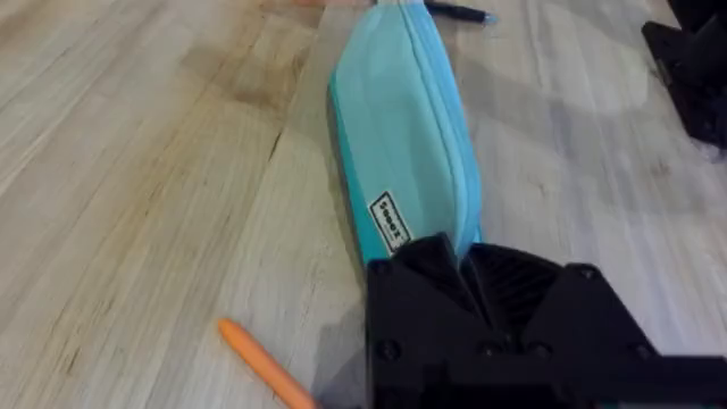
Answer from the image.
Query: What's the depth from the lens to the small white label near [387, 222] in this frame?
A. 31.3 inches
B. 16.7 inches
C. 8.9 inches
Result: C. 8.9 inches
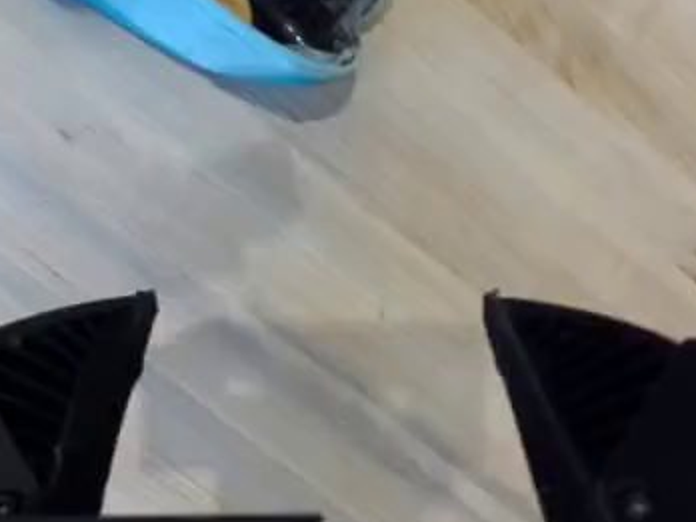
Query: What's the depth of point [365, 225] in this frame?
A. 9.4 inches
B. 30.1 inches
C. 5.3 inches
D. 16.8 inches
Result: D. 16.8 inches
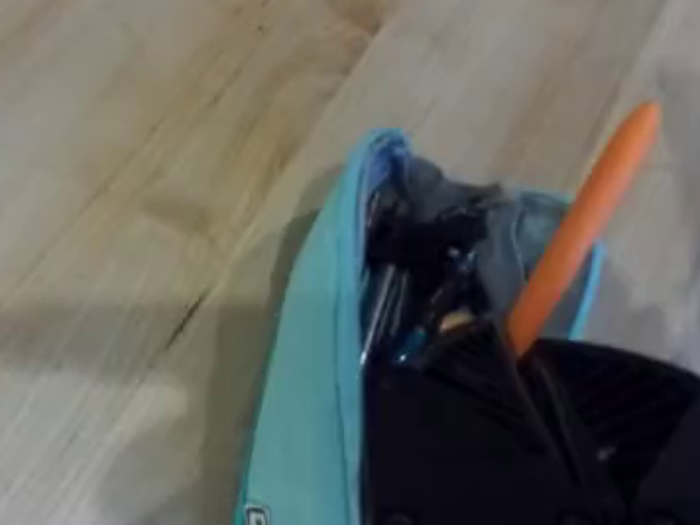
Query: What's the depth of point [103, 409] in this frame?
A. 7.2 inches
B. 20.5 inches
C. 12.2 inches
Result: C. 12.2 inches
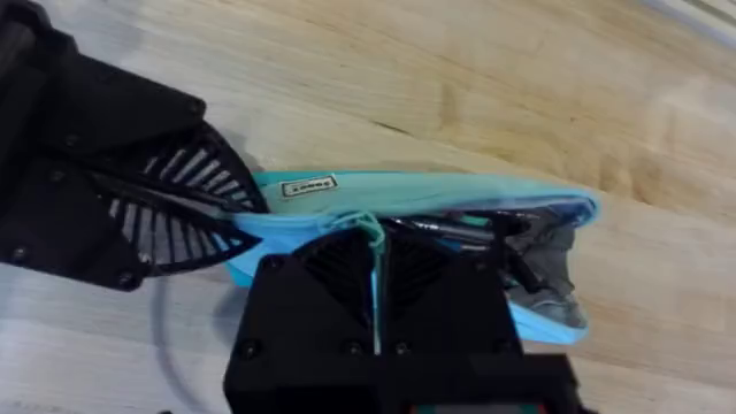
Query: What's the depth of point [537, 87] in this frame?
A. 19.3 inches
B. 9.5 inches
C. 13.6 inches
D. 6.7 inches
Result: C. 13.6 inches
